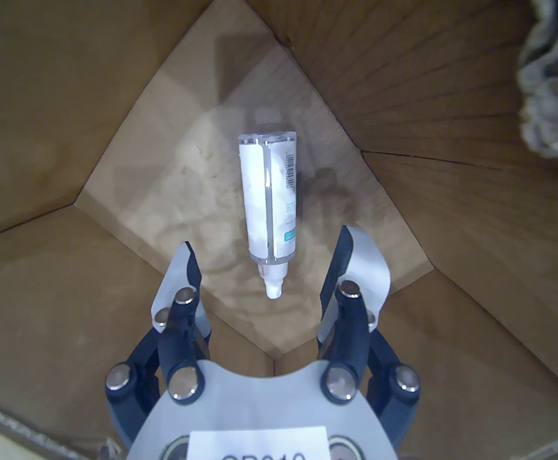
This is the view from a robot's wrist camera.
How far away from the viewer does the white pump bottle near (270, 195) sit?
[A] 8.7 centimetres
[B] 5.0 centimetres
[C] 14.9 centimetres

[C]

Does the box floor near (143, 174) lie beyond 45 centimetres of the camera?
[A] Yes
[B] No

[B]

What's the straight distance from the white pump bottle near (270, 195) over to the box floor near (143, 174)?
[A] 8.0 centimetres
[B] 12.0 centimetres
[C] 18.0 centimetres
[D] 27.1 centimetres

[B]

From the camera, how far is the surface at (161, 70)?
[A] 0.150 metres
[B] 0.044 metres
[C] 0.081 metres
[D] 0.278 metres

[A]

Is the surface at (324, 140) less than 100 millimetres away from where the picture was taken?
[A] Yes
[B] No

[B]

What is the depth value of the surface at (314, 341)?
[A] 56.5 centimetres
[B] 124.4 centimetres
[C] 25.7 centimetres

[C]

